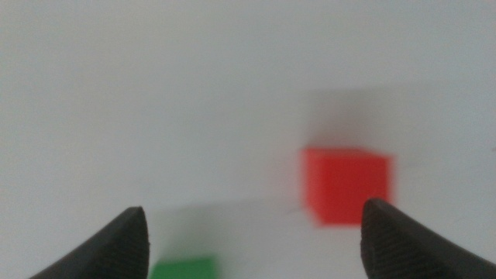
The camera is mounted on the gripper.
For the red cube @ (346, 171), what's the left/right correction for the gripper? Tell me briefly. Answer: It comes to 55 mm right.
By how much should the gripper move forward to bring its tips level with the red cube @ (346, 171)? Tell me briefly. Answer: I'd say 87 mm.
